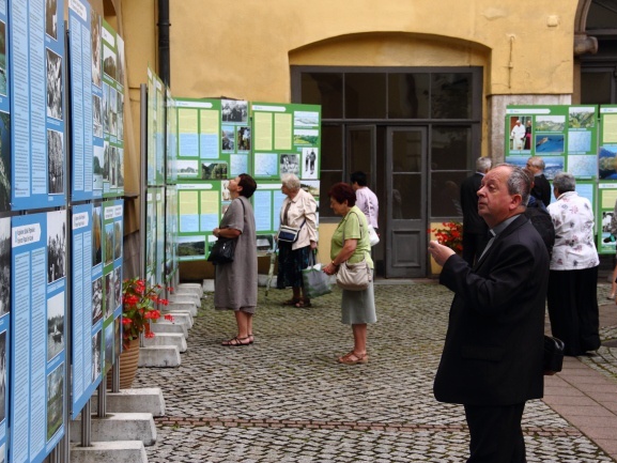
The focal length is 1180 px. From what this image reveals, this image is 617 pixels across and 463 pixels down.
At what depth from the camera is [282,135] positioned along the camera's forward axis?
653 inches

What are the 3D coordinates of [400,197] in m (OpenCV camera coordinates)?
(1.43, -0.53, 18.40)

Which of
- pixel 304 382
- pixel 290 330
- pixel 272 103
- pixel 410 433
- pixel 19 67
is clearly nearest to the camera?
pixel 19 67

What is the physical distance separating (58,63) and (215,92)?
12926mm

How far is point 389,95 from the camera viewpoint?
1820cm

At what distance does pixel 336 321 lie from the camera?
44.4 ft

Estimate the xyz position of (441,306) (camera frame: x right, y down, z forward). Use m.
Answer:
(1.68, 0.95, 15.01)

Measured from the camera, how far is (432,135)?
60.1 ft

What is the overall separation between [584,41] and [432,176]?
3.10 metres

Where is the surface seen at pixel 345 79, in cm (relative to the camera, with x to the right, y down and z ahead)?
(57, -232, 1812)

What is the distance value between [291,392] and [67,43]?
457 cm

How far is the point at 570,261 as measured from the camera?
36.3 ft

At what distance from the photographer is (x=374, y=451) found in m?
7.10

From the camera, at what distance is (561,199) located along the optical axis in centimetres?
1114

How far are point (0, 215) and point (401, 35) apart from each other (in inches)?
588

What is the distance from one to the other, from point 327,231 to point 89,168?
1265cm

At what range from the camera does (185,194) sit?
15.3 m

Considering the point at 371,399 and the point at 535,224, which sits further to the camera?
the point at 535,224

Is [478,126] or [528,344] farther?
[478,126]

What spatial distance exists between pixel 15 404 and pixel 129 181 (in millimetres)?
12082

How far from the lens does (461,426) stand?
784cm

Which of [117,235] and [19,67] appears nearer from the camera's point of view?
[19,67]

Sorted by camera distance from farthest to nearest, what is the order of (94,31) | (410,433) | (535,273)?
1. (410,433)
2. (94,31)
3. (535,273)
